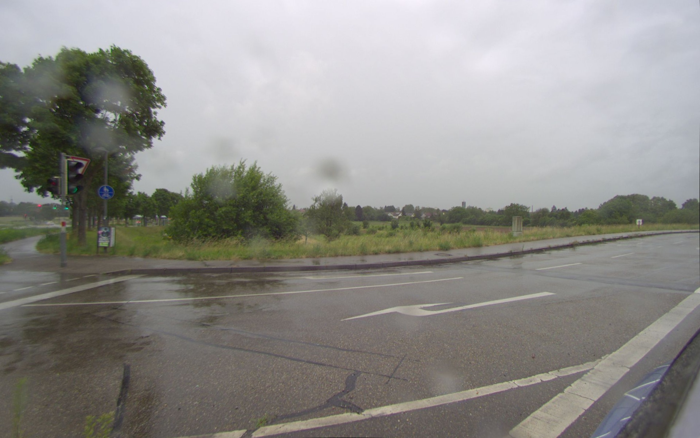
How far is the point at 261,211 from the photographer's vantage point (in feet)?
76.7

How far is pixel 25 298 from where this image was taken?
23.8 ft

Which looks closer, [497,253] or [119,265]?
[119,265]

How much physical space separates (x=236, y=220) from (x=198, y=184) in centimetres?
313

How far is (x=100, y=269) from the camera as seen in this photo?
454 inches

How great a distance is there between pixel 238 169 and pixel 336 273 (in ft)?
45.7

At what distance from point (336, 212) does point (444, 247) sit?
3293 centimetres

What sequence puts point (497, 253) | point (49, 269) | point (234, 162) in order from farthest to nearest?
point (234, 162)
point (497, 253)
point (49, 269)

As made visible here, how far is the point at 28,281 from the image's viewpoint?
939 centimetres

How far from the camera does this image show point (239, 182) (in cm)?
2107

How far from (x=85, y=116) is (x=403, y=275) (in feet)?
51.3

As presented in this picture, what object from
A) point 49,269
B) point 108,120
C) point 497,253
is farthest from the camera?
point 108,120

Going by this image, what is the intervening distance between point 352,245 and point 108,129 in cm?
1256

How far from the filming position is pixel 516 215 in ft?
79.2

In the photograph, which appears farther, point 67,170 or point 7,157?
point 7,157

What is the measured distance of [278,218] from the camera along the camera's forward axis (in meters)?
21.8

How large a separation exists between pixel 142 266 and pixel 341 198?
36.6m

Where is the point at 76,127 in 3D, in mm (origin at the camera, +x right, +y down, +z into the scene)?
(-12588, -3946, 16965)

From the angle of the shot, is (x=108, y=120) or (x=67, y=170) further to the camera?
(x=108, y=120)

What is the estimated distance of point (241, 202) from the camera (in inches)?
830

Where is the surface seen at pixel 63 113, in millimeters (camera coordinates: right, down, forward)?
(-12782, -4405, 16409)

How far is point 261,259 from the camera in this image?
44.5 ft

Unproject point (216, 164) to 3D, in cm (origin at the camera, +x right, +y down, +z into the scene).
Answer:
(-856, -317, 2393)
